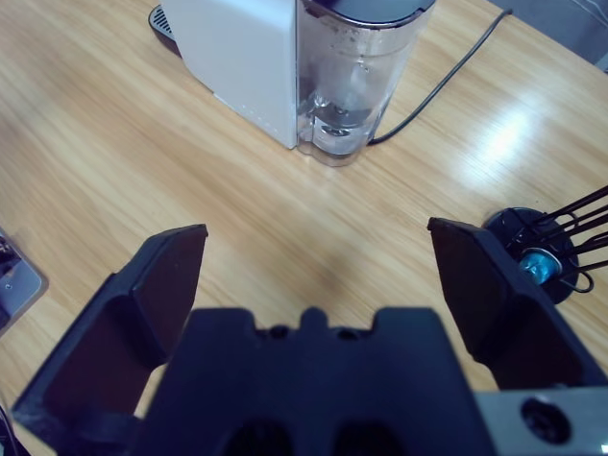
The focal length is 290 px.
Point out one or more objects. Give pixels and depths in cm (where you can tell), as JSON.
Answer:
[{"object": "white coffee machine", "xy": [238, 55], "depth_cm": 26.9}, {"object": "clear water tank", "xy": [356, 75]}]

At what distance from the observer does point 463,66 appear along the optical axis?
0.40 metres

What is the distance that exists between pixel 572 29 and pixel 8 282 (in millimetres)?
2589

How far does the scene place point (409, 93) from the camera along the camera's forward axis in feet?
1.24

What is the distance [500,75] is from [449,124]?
0.12 meters

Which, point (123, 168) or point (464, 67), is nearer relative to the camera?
point (123, 168)

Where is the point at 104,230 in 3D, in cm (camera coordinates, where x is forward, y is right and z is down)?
(30.1, -20.7, 0.3)

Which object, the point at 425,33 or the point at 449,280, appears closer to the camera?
the point at 449,280

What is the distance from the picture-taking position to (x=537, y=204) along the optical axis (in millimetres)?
329

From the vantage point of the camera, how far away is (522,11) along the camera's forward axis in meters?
1.61

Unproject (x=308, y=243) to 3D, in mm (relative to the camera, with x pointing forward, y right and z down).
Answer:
(304, 5, 17)

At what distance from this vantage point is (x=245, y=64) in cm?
27.2

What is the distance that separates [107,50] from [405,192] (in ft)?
1.41

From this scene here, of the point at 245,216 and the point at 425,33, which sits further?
the point at 425,33

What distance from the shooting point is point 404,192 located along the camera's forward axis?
32.8cm

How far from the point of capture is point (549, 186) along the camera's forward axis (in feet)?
1.11

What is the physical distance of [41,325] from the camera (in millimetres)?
267

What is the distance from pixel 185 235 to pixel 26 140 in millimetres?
381
